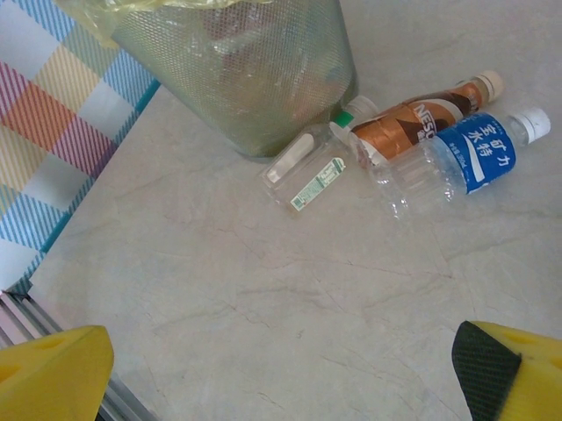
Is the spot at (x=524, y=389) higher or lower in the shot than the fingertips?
lower
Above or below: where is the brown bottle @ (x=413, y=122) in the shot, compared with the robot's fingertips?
above
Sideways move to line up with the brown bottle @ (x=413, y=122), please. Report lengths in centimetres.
13.5 to the right
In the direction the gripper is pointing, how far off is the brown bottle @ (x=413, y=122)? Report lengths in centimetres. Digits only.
28.5
